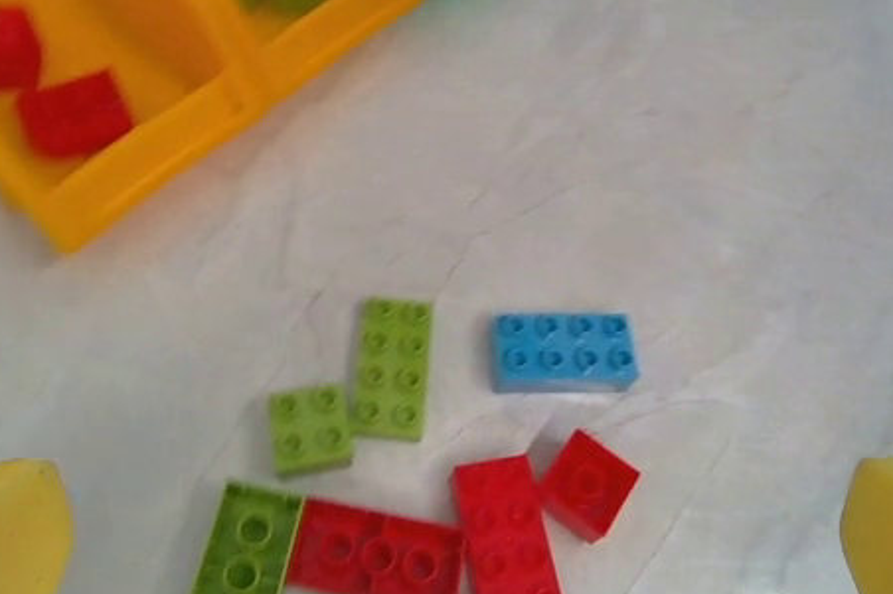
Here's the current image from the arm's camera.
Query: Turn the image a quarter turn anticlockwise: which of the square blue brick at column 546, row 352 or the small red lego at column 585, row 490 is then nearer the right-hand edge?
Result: the small red lego
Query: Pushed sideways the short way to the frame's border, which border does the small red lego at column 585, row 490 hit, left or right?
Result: right
